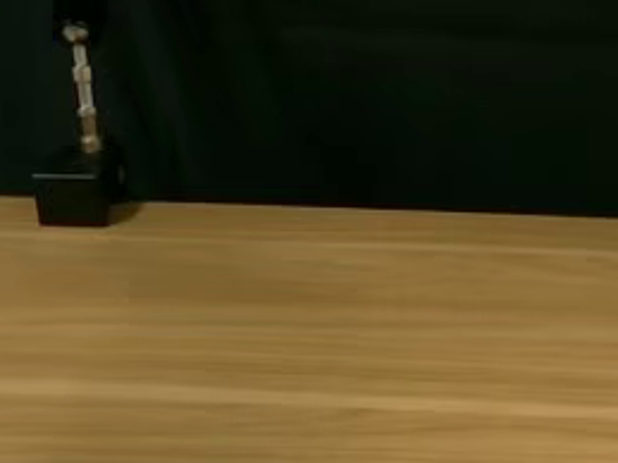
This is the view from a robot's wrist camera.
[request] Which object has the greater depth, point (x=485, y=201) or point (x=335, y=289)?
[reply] Point (x=485, y=201)
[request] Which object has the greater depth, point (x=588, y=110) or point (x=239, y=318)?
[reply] Point (x=588, y=110)
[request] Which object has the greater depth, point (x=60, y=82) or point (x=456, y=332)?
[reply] Point (x=60, y=82)
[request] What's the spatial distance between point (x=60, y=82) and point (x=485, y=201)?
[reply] 0.331 metres
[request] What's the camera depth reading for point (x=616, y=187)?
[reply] 0.686 metres
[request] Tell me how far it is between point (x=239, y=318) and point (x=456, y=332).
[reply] 0.114 metres
